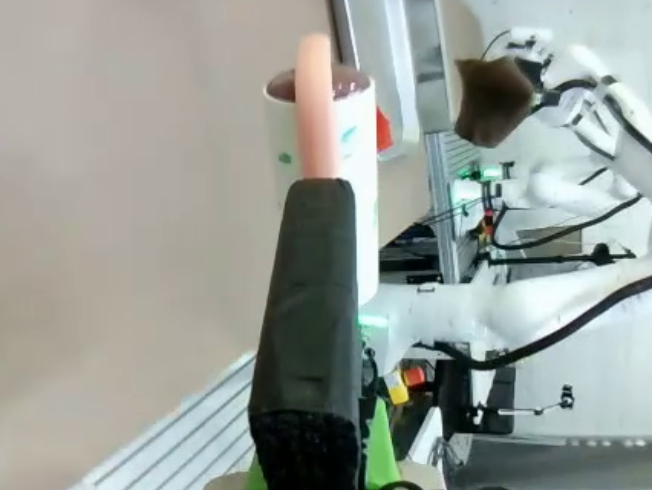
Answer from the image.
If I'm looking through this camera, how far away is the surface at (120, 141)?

approximately 37.2 cm

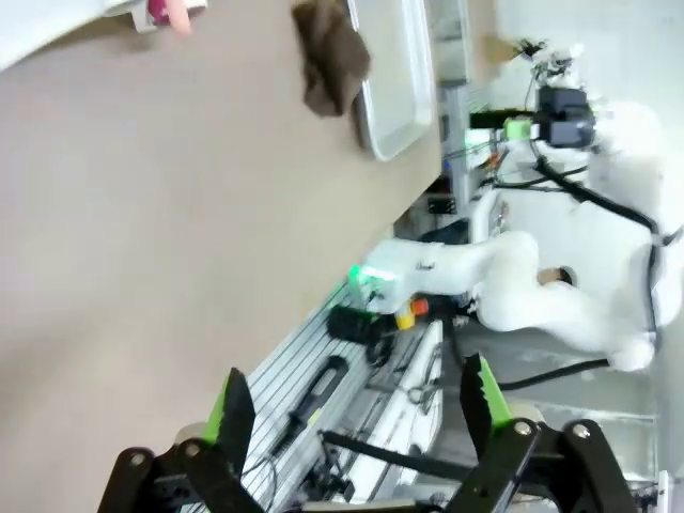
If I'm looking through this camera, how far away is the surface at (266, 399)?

approximately 67.8 cm

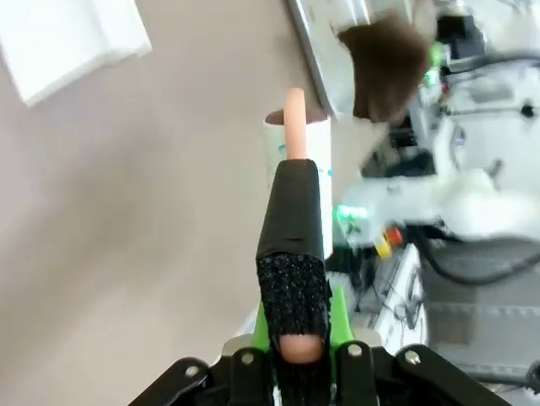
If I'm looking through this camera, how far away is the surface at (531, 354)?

approximately 234.9 cm

